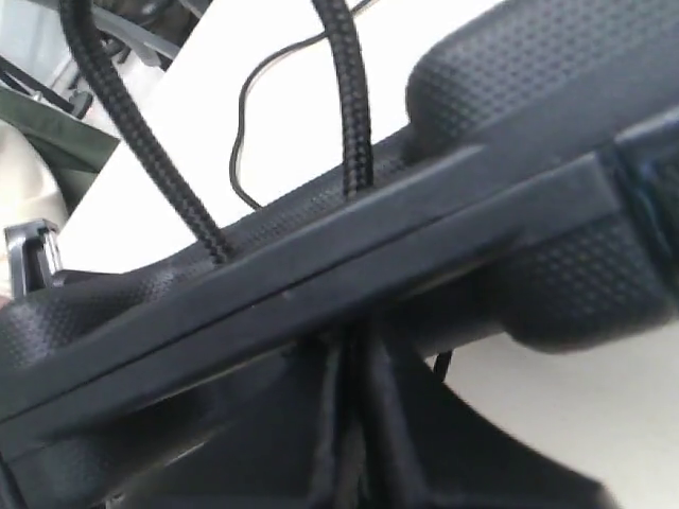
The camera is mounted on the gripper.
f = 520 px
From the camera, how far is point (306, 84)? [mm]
500 mm.
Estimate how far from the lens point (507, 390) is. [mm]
255 mm.
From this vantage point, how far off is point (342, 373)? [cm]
9.4 cm.
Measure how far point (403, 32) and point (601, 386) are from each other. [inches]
13.1 in.
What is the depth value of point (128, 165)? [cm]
62.4 cm.
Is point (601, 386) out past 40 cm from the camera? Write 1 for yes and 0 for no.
0
